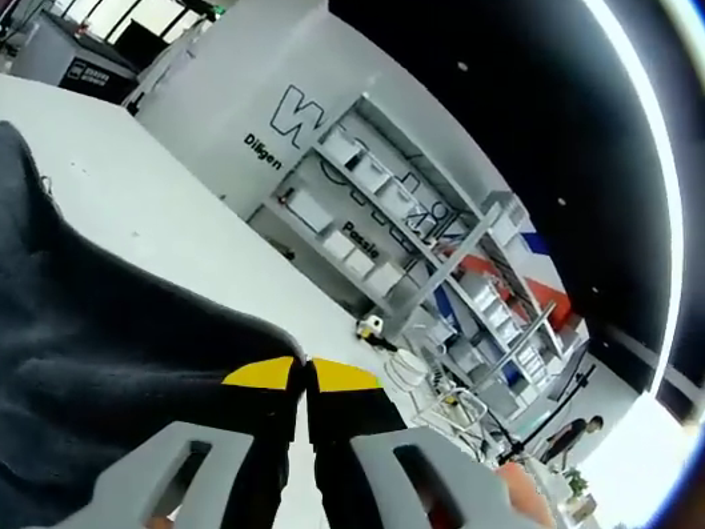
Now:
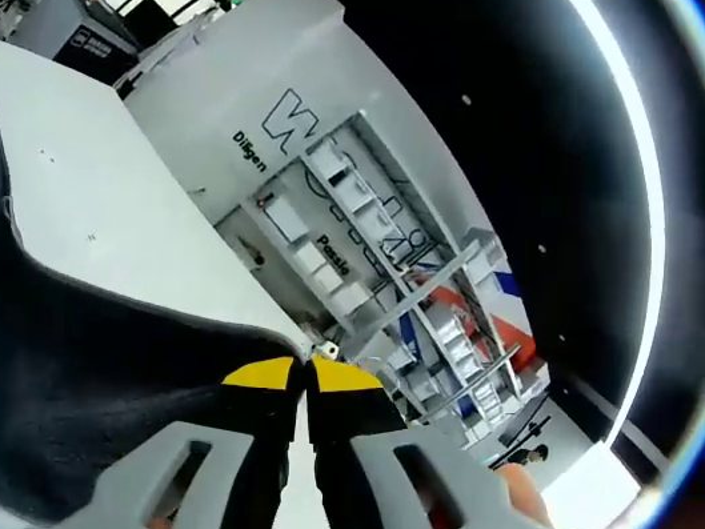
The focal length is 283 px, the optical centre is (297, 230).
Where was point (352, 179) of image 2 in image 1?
[367, 161]
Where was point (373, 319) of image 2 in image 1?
[409, 296]
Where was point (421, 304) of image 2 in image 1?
[454, 275]
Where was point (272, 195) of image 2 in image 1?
[292, 189]
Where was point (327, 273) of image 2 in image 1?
[357, 258]
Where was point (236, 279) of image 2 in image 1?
[275, 265]
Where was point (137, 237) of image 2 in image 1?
[178, 233]
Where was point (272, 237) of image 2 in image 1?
[299, 231]
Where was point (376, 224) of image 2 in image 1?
[398, 202]
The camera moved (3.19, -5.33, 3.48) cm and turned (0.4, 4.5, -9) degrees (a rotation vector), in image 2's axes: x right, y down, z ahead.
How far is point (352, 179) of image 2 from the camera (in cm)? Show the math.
Same point in image 1: (367, 161)
Lens distortion: small
Corrected for the turn = (367, 161) rotated by (-0.4, -4.5, 9) degrees = (353, 174)
Shift in y = 174 - 179 = -5 px, too small to triangulate
Estimated depth ≈ 217.0 cm
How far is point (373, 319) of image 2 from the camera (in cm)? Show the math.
Same point in image 1: (409, 296)
Lens distortion: too large to triangulate
Estimated depth ≈ 261.6 cm
